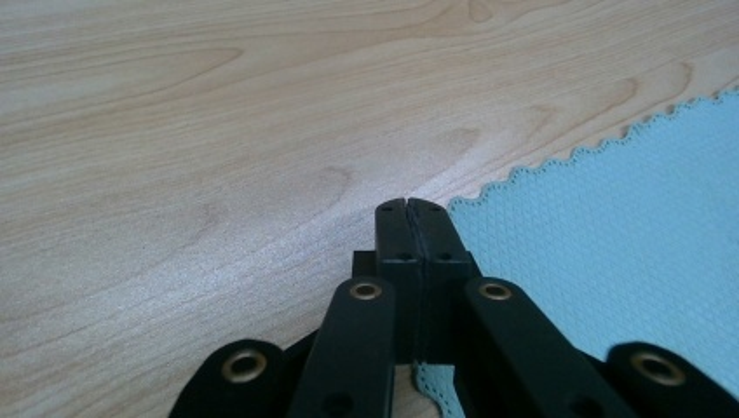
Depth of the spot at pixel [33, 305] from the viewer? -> 9.6 centimeters
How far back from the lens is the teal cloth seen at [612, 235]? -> 12.6 centimeters
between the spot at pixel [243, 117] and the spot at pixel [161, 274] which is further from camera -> the spot at pixel [243, 117]
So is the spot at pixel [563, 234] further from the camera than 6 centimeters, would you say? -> yep
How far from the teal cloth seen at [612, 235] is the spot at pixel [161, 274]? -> 14.1 centimeters
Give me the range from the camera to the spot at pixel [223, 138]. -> 12.4 centimeters
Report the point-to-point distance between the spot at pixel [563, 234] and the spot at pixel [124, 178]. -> 14.0 centimeters
